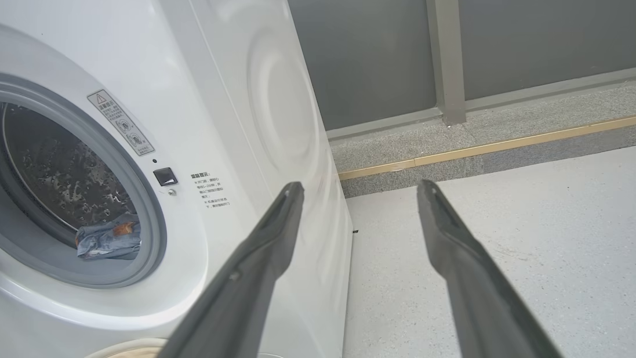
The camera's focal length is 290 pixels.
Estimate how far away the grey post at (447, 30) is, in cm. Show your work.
True size ~ 10.4 cm
Endpoints: (429, 32), (459, 30)
Size in the image = sqrt((459 - 429)**2 + (32 - 30)**2) = 30 px
Distance from the camera = focal length * true size / size in the image = 290 * 10.4 / 30 = 100.5 cm
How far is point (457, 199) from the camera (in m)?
0.913
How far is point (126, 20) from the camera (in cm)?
25.3
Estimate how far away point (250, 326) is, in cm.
6.6
